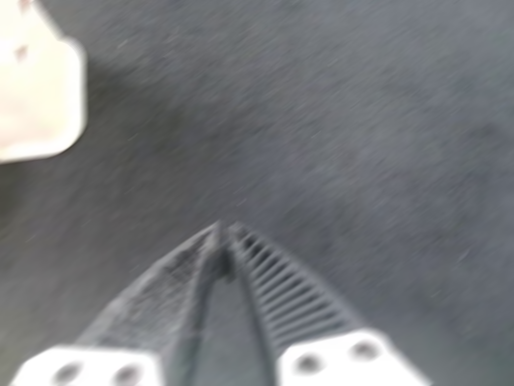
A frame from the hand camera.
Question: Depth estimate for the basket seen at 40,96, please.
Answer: 168 millimetres

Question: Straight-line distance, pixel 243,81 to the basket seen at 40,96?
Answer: 96 millimetres

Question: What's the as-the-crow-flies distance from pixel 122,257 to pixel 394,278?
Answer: 124 millimetres

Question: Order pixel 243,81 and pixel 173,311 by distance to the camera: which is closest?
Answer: Pixel 173,311

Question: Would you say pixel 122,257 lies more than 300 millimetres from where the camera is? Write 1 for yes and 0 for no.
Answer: 0

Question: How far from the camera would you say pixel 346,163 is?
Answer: 178 millimetres

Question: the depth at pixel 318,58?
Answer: 195 millimetres

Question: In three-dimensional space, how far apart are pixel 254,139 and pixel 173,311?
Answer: 109 millimetres

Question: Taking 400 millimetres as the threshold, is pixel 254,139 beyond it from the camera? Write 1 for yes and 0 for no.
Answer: 0

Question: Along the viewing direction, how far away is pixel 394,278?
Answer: 161 millimetres

